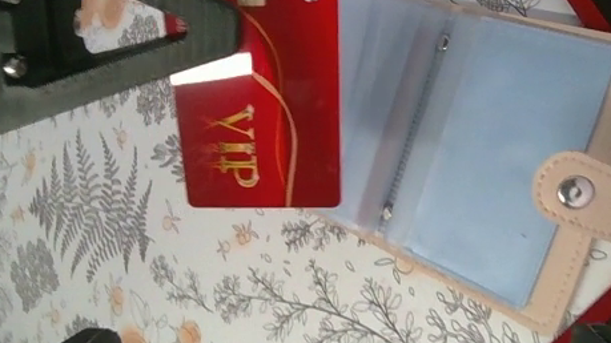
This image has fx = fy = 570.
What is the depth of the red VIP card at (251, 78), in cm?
18.1
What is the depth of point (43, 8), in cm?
17.0
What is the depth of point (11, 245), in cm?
45.1
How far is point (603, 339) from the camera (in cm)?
8.3
